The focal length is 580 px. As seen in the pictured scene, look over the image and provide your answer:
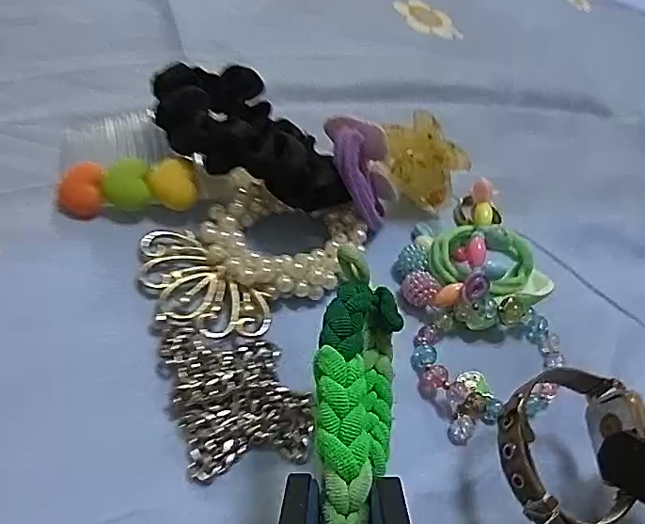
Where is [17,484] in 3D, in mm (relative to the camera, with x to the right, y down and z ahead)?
(-84, 57, 133)

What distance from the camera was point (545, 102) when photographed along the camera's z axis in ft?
1.216

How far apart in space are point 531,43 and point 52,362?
0.421 metres

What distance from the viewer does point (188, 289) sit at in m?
0.189

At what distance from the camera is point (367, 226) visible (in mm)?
224

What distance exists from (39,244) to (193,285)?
5.7cm

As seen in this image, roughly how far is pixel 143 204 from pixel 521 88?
10.87 inches

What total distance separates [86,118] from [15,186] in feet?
0.153

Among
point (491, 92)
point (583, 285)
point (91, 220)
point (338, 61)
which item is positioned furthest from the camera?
point (491, 92)

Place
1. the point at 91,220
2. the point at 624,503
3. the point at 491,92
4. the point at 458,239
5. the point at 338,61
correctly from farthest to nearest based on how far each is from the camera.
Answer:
the point at 491,92, the point at 338,61, the point at 458,239, the point at 91,220, the point at 624,503

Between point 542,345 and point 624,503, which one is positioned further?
point 542,345

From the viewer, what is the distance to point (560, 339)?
0.768 feet

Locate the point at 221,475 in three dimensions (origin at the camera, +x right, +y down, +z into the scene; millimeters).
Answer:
(-29, 60, 155)

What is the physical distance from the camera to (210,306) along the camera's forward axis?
0.610ft

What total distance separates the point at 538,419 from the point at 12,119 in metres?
0.243

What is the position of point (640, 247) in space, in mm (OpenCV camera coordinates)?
(185, -14, 304)

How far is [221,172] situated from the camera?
0.667ft

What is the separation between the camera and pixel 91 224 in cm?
19.5

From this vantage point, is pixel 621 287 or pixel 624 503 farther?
pixel 621 287

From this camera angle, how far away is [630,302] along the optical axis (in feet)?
0.876

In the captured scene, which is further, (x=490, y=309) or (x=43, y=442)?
(x=490, y=309)

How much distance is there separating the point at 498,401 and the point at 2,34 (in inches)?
11.02

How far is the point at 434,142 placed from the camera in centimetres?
24.0
